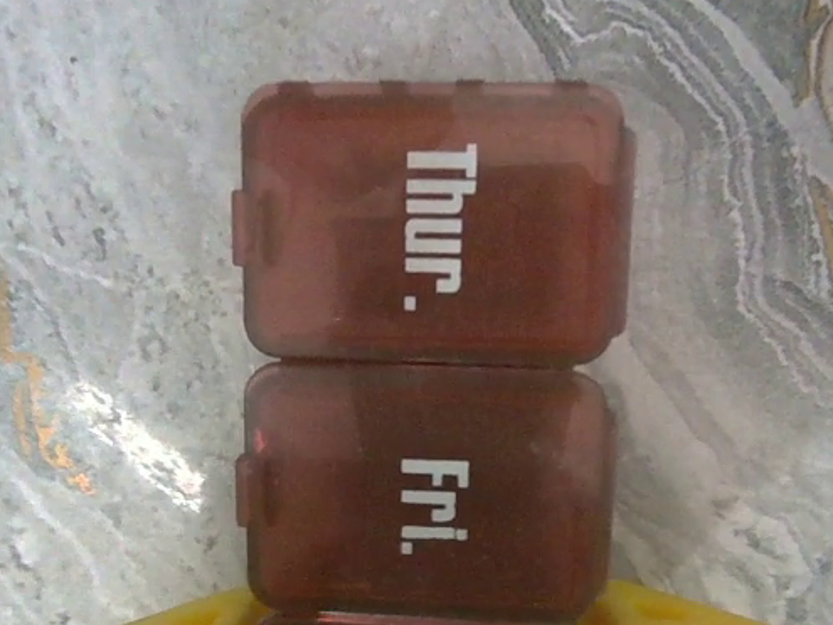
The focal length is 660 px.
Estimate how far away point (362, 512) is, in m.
0.074
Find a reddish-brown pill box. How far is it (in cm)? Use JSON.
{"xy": [440, 223], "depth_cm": 6.9}
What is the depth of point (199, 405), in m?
0.094
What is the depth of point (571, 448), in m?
0.072
